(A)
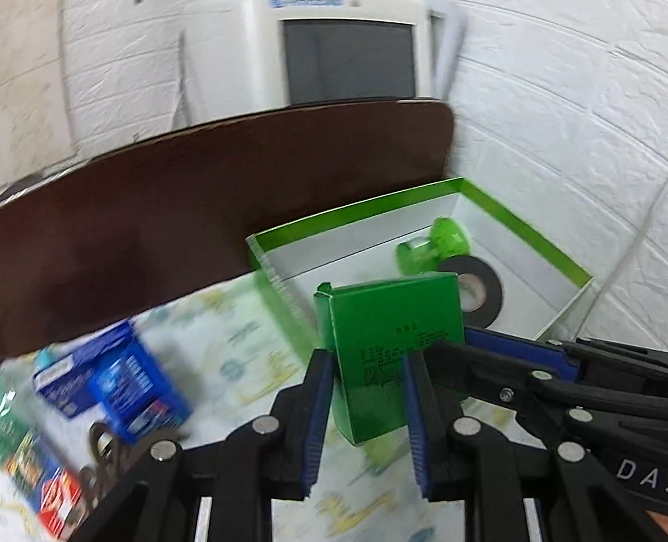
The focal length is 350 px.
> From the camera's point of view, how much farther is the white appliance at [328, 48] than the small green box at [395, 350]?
about 15 cm
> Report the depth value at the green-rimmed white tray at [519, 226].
about 35 cm
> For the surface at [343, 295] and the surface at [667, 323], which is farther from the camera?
the surface at [667, 323]
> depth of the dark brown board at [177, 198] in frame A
about 25 cm
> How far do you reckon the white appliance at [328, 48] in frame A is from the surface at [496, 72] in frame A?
about 19 cm
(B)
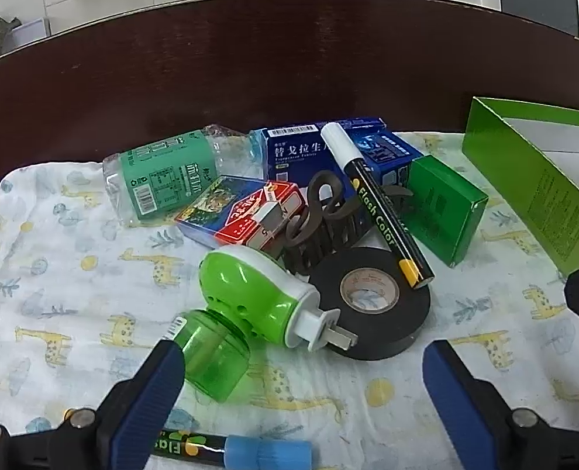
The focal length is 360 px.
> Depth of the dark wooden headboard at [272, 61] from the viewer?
about 30 cm
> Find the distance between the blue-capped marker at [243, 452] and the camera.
about 14 cm
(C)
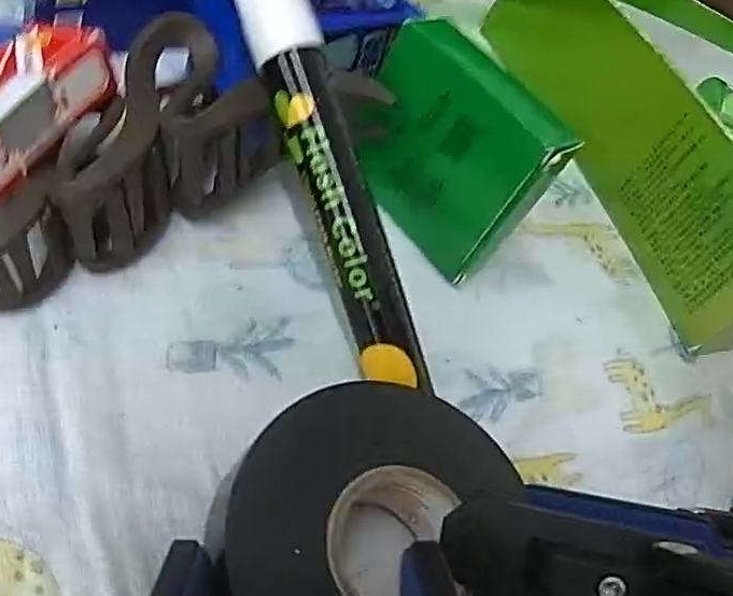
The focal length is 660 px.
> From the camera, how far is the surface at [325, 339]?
about 18 cm
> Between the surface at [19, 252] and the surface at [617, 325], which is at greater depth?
the surface at [617, 325]
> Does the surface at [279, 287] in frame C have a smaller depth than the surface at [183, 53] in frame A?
yes
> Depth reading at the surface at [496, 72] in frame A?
about 30 cm
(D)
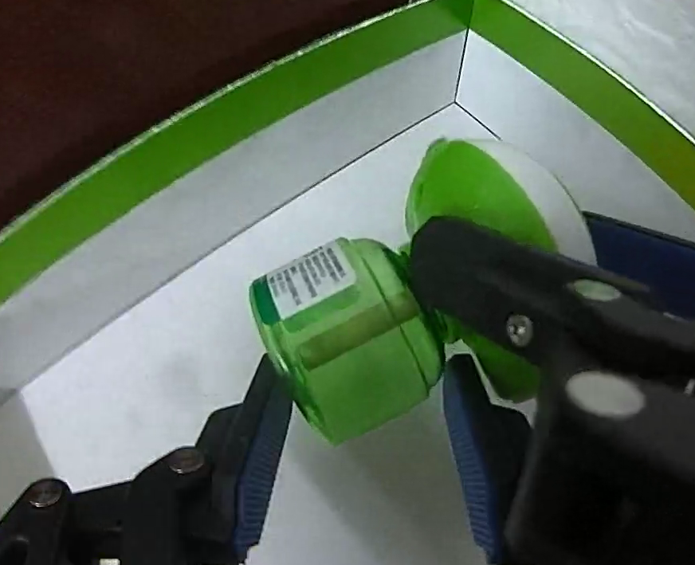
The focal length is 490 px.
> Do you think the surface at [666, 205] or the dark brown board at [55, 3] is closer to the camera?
the dark brown board at [55, 3]
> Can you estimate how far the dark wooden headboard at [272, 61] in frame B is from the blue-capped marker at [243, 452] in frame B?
about 31 cm
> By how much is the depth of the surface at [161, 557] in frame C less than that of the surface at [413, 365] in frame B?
6 cm
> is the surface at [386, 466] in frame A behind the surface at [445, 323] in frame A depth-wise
yes
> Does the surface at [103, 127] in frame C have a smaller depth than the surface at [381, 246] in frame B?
yes
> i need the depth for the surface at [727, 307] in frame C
about 23 cm
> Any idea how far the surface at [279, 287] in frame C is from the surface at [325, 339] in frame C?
about 2 cm
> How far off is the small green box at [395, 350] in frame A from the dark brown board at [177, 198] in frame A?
about 21 cm
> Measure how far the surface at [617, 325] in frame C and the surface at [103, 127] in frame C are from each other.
about 18 cm
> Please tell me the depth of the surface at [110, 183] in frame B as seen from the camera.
about 26 cm
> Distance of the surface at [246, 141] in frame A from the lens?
about 25 cm
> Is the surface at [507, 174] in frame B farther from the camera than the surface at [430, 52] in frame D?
yes
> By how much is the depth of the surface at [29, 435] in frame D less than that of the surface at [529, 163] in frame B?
10 cm
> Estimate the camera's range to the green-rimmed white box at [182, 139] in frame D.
about 14 cm
